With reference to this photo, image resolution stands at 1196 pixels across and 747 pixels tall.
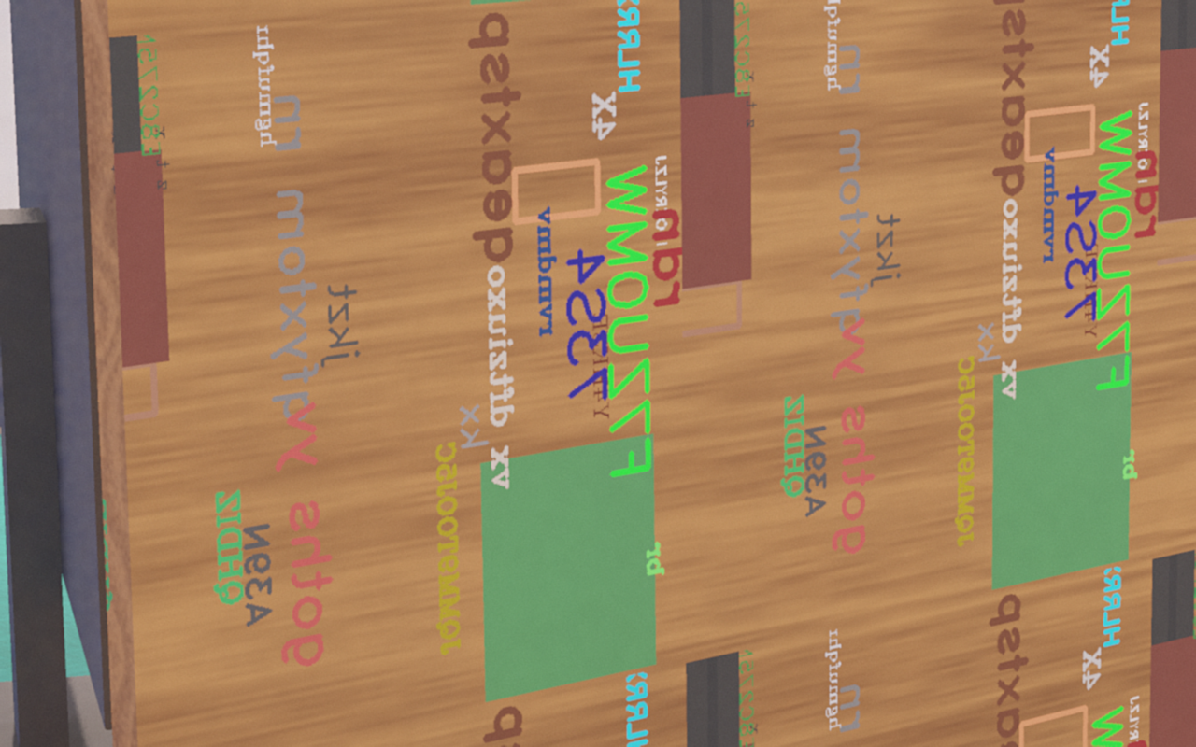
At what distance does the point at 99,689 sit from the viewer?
151.1cm

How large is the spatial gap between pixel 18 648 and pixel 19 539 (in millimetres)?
56

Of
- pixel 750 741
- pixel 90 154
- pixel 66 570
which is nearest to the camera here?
pixel 90 154

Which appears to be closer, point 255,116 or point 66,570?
point 255,116

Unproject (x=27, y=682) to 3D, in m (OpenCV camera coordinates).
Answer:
(-0.288, 0.156, 1.743)

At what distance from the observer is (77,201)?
1482 mm

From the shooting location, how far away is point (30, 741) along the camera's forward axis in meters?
1.75

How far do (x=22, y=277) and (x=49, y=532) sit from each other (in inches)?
5.12

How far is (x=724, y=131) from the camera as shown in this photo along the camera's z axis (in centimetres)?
148.1

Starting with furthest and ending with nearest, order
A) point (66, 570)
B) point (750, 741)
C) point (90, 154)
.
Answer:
point (66, 570) > point (750, 741) > point (90, 154)

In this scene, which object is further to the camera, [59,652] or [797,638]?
[59,652]

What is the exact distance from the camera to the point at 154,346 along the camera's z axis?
1.32 metres

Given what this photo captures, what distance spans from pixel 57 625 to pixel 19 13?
358 mm

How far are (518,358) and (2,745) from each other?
1.540ft

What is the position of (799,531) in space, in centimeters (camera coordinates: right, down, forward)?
(9.0, 7.1, 153.9)

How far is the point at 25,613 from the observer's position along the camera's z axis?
5.696 ft

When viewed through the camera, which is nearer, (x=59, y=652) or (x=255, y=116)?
(x=255, y=116)

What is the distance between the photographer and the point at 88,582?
5.082 feet

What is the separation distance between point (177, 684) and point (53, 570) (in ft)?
1.31

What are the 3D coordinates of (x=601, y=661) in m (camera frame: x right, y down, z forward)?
(0.001, 0.124, 1.480)

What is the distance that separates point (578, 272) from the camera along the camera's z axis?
4.735 feet

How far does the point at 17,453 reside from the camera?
1721 mm

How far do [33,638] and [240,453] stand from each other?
42.4 centimetres
